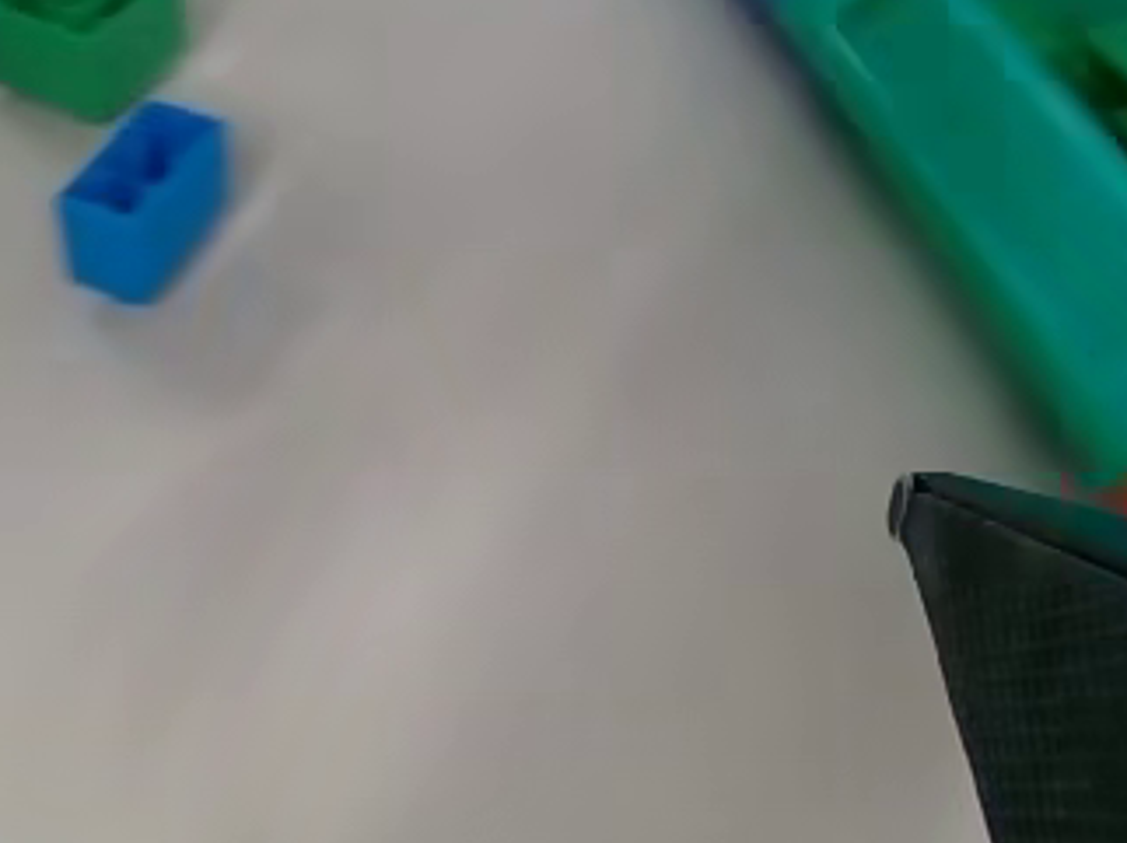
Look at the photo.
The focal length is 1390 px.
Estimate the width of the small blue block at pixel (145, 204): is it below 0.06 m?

Yes

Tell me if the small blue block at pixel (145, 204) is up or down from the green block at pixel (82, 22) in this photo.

down

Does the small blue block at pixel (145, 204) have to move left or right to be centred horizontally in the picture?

right

